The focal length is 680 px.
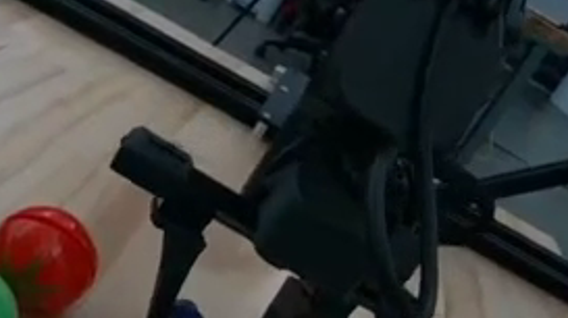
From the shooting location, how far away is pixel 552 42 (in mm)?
2407

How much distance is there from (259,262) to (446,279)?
222 mm

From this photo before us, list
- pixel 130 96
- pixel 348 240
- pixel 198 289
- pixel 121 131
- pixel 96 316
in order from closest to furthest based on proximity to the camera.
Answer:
pixel 348 240 < pixel 96 316 < pixel 198 289 < pixel 121 131 < pixel 130 96

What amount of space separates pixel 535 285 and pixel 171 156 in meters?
0.547

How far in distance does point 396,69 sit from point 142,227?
0.261m

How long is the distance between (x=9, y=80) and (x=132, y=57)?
17.9 centimetres

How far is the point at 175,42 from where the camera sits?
2.510ft

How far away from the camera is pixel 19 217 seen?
33.7 cm

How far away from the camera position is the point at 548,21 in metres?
2.414

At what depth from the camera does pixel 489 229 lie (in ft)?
2.449

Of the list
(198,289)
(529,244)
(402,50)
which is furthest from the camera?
(529,244)

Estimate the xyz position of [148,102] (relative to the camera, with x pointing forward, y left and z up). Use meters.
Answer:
(0.647, 0.126, 0.051)

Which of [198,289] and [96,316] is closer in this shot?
[96,316]

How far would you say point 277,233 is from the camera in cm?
28.4

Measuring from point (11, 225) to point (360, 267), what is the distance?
0.571ft

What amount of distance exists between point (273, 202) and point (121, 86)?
396 mm

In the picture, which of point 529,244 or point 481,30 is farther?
point 529,244

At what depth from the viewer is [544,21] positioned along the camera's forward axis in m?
2.387

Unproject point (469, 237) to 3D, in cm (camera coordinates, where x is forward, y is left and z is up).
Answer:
(72.1, -20.1, -8.6)

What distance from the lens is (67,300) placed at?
33.9cm

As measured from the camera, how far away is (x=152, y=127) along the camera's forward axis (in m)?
0.605

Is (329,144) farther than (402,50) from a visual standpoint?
Yes

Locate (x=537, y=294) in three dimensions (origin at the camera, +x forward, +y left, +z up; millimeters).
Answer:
(711, -276, -147)
